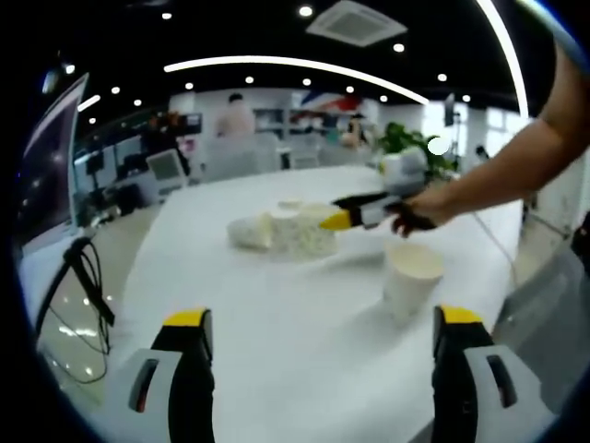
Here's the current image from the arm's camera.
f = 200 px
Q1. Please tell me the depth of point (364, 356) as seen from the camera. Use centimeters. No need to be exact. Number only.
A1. 18

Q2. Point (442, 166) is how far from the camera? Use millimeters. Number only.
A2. 719

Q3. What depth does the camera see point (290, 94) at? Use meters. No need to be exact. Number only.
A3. 4.54

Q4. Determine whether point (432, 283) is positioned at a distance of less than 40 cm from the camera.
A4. Yes

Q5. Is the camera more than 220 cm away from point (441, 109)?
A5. Yes

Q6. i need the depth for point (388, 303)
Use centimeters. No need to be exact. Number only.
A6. 22

